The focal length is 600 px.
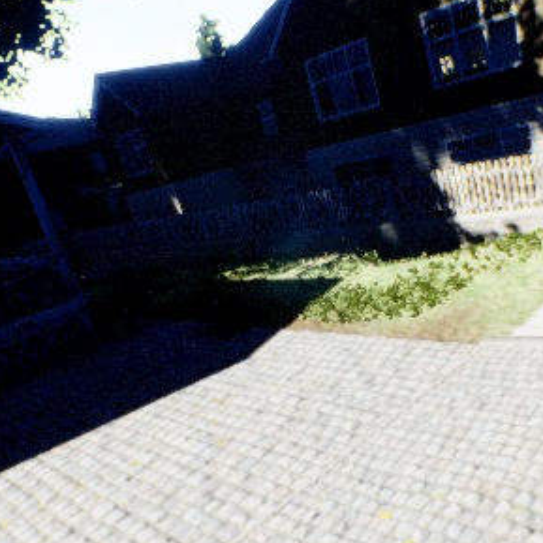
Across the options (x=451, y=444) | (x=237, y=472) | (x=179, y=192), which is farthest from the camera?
(x=179, y=192)

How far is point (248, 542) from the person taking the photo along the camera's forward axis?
4.91 meters

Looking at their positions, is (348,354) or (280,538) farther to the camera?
(348,354)

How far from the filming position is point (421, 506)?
15.0 feet

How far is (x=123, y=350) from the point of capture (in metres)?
12.4

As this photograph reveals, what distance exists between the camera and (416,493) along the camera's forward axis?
4770mm

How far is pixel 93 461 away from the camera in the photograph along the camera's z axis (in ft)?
24.7

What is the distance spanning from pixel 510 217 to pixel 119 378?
9953mm

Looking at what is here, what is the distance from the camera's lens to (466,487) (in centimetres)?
461

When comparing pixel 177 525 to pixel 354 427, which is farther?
pixel 354 427

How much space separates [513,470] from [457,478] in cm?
47

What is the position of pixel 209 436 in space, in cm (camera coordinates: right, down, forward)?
(-72, 203, 720)

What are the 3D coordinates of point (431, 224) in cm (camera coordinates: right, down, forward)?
(448, -123, 1649)

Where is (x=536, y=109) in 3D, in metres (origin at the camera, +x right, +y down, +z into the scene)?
(7.11, -4.23, 15.88)

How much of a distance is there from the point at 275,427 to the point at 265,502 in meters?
1.52

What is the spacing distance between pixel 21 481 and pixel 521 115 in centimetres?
1481

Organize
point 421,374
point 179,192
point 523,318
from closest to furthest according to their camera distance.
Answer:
1. point 421,374
2. point 523,318
3. point 179,192

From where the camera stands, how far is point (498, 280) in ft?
32.0

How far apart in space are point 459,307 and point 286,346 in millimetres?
2809

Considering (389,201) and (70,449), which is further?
(389,201)

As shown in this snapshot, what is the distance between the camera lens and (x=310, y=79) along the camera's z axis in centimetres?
2169

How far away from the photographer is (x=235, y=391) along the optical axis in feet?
27.5

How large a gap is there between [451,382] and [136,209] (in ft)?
97.7
